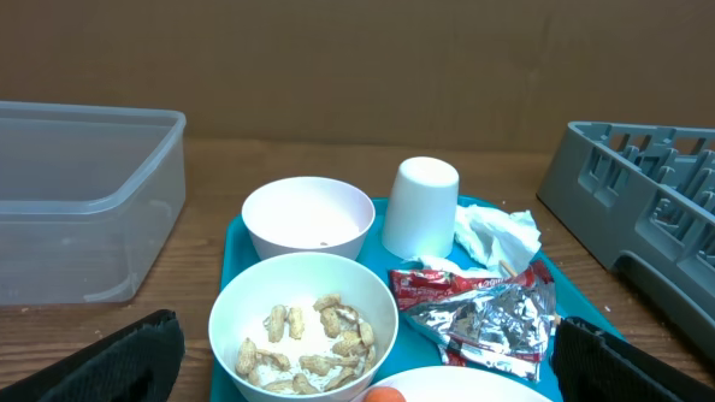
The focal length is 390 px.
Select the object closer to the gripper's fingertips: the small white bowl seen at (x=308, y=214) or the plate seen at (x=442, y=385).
The plate.

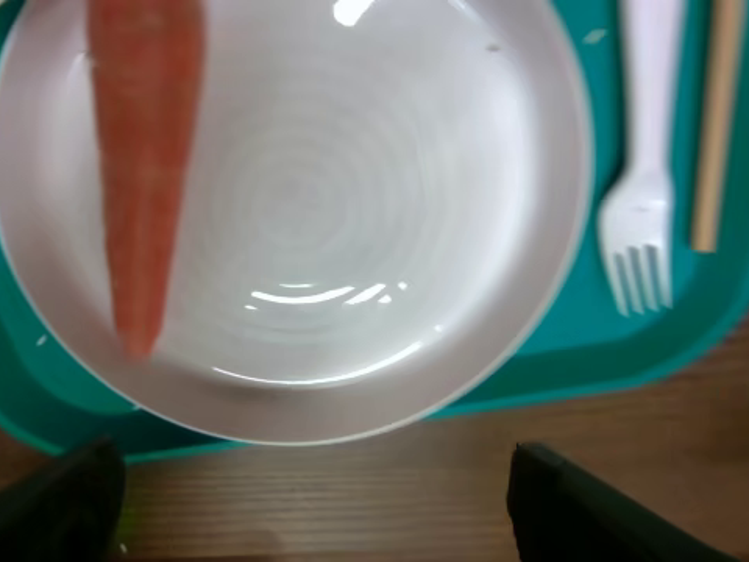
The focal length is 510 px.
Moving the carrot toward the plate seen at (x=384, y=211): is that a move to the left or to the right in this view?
Right.

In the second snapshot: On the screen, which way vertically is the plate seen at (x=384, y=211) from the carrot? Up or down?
Down.

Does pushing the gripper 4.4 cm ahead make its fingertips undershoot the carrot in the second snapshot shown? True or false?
True.

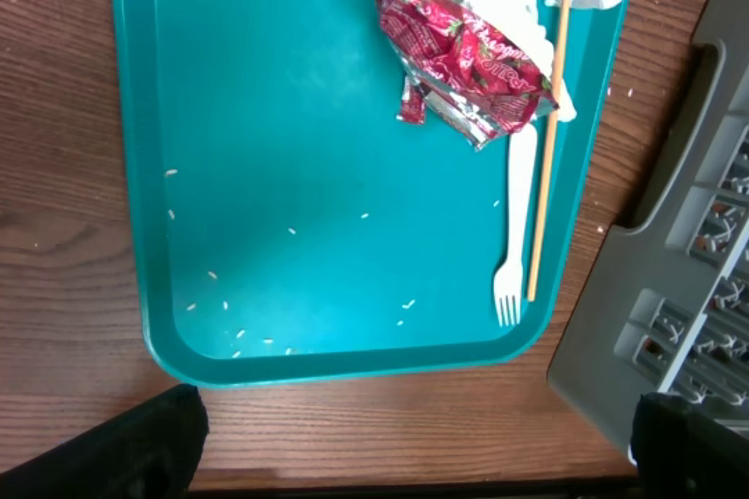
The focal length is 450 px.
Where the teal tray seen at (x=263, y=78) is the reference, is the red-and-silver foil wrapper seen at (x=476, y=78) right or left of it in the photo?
Right.

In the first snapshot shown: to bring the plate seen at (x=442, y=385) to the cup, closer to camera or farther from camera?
Farther.

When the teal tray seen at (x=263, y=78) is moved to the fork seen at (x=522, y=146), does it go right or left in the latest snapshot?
Right.

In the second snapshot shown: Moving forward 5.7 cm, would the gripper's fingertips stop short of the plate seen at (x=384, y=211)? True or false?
True.

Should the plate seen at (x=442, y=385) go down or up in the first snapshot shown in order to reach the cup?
Up.

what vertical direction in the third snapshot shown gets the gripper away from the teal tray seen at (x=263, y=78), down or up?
Down.

